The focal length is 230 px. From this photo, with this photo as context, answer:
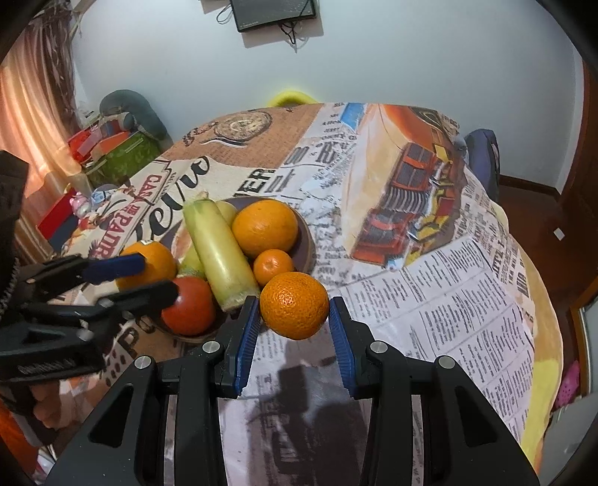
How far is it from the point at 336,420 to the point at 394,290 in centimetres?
11.5

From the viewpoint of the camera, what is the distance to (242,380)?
0.228 feet

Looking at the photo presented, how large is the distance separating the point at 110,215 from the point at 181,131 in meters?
1.25

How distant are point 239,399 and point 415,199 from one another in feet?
0.92

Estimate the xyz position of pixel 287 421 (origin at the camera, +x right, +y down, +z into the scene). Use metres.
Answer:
(-0.003, 0.123, 0.130)

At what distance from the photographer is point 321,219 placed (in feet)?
0.84

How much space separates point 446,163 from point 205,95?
1.33 metres

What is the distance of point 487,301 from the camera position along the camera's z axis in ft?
0.48

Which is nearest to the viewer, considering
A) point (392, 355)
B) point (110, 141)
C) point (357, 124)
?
point (392, 355)

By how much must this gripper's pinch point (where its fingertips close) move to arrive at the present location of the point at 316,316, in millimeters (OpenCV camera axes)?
(11, -4, -22)

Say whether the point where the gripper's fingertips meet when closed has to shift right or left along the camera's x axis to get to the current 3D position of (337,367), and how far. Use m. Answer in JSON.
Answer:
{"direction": "right", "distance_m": 0.033}

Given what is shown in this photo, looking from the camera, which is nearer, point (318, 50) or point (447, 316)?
point (447, 316)

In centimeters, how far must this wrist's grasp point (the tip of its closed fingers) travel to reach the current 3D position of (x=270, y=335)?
6.2

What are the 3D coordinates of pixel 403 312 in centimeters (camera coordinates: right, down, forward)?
(9.0, 5.2, 16.7)

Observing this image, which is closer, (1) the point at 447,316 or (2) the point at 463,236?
(1) the point at 447,316

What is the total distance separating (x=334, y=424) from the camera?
12.3 cm

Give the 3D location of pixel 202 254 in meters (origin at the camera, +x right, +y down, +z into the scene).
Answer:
(-0.075, 0.005, 0.185)

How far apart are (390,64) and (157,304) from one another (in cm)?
128.3

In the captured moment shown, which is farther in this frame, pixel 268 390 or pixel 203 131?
pixel 203 131

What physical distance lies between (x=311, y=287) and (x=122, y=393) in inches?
3.76

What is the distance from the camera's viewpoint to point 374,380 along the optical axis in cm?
6.4

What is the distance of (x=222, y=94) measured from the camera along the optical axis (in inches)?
42.20

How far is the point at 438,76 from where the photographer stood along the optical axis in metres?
0.75

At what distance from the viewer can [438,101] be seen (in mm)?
855

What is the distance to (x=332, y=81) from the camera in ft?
3.10

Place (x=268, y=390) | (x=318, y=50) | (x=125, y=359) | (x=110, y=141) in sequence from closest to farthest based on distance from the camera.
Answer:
(x=268, y=390) < (x=125, y=359) < (x=318, y=50) < (x=110, y=141)

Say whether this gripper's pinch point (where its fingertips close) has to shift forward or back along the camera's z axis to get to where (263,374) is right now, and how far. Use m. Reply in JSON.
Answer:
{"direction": "forward", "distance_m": 0.028}
